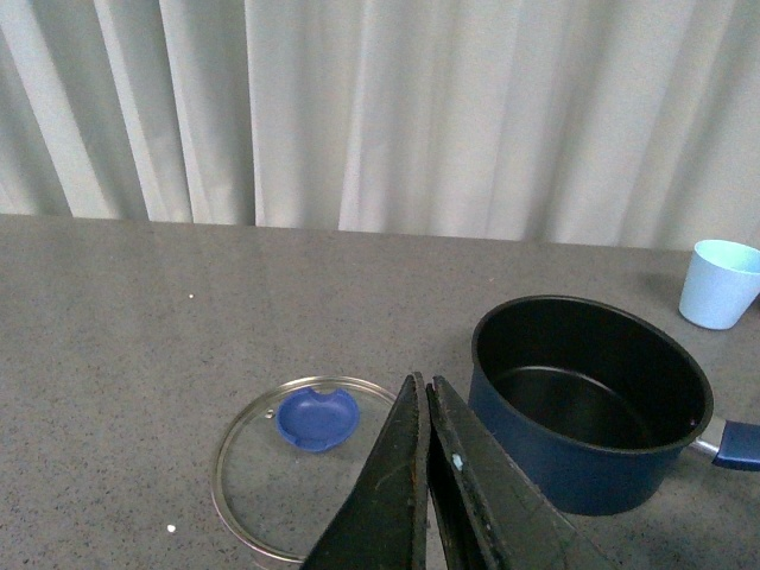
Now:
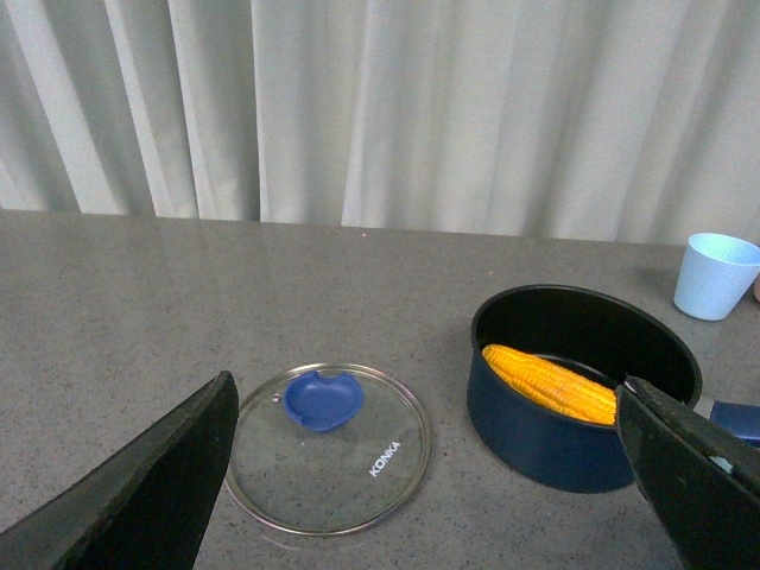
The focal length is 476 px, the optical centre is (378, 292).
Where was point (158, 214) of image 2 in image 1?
[151, 218]
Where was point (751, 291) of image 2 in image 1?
[757, 300]
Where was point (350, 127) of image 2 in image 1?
[347, 130]
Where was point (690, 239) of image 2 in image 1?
[696, 245]
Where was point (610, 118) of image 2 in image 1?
[614, 120]
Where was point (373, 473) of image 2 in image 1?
hidden
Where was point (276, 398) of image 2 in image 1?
[269, 414]
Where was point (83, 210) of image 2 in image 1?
[75, 214]
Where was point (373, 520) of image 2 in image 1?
hidden
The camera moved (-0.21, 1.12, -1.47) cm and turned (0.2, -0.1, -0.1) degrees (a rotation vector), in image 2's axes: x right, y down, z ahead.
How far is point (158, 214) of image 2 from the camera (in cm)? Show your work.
Same point in image 1: (151, 218)
Lens distortion: small
Without the rotation = (151, 218) rotated by (-0.2, 0.1, 0.1) degrees = (152, 219)
Shift in x = 152 - 158 = -6 px, too small to triangulate
Depth by eye ≈ 73.9 cm
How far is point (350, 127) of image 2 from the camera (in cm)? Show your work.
Same point in image 1: (347, 130)
Lens distortion: small
Without the rotation = (347, 130) rotated by (-0.2, 0.1, 0.1) degrees = (348, 132)
Shift in y = 132 - 127 = 5 px, too small to triangulate
Depth by eye ≈ 65.3 cm
